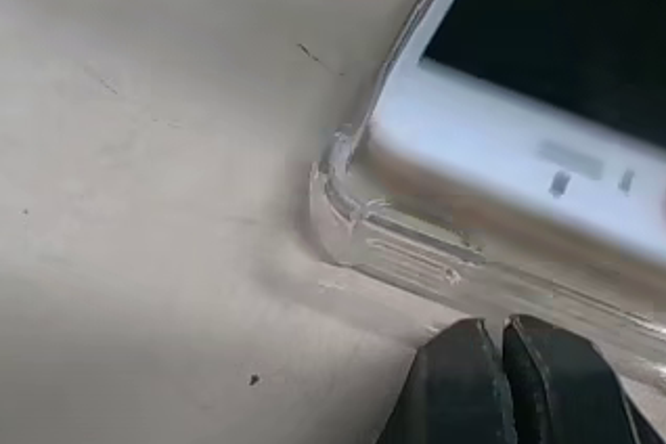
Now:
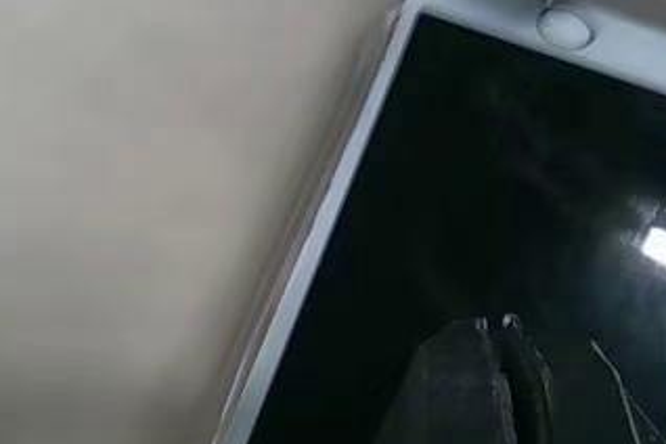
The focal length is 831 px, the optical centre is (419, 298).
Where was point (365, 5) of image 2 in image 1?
out of view
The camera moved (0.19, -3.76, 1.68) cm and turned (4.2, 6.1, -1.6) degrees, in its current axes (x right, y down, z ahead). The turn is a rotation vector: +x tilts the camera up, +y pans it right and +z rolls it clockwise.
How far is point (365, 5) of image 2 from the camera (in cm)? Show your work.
In image 1: out of view, so can't triangulate
Depth ≈ 16.0 cm
